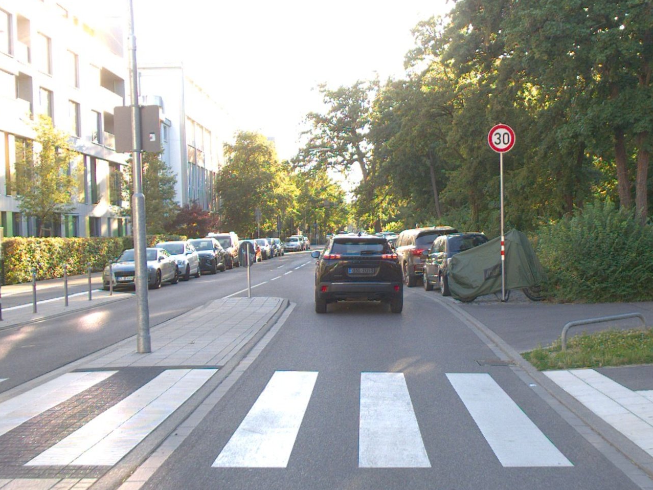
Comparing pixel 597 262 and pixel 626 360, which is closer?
pixel 626 360

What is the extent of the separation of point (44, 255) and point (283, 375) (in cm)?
2819

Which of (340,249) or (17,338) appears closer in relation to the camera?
(17,338)

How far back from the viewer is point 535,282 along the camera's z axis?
1796 centimetres

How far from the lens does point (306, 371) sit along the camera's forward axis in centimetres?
967

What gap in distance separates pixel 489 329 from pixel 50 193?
30122mm

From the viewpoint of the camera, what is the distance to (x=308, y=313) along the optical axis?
16.8 meters

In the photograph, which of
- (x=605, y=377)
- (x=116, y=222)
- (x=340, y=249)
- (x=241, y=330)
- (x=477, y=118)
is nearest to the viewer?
(x=605, y=377)

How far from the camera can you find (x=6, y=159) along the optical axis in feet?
140

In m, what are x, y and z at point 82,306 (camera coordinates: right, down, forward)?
(-6.42, 1.55, 22.47)

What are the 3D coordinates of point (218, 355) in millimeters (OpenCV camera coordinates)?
(-1387, 1361, 10874)

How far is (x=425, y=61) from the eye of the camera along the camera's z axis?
32.4 m

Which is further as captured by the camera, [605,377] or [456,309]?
[456,309]

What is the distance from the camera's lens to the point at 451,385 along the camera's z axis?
28.9 ft

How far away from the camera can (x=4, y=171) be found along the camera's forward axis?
138 feet

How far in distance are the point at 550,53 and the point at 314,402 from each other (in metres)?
14.1

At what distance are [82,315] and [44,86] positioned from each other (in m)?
30.7

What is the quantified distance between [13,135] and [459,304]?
31563 mm

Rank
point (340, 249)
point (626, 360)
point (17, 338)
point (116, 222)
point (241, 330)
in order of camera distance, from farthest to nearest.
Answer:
point (116, 222)
point (340, 249)
point (17, 338)
point (241, 330)
point (626, 360)

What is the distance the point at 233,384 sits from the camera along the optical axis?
350 inches

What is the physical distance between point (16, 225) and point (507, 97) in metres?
29.2

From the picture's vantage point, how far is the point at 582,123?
58.3 feet

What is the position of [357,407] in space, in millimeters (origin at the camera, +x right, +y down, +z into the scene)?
(293, 1441, 7670)
